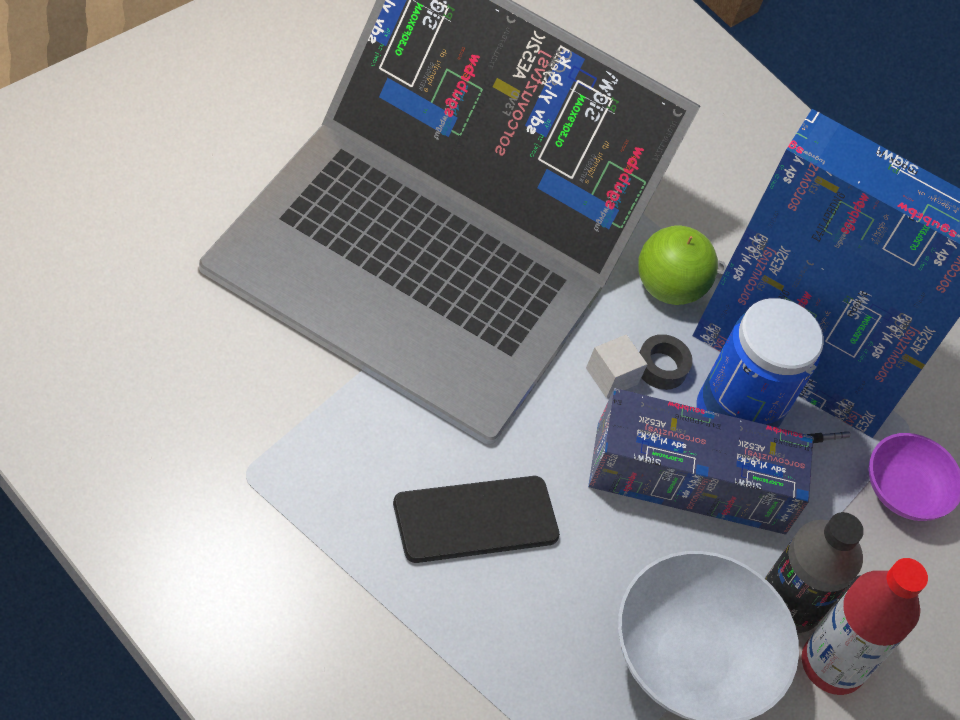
(1) Depth of point (60, 187) from the viewer (m)? Tell me briefly.
Solution: Around 1.70 meters.
(2) How much distance separates the camera from point (854, 348) (m)? Tell me briefly.
Solution: Somewhere near 1.63 meters.
(3) The phone located at (475, 519) — depth (m)? Tell me briefly.
Solution: Somewhere near 1.57 meters.
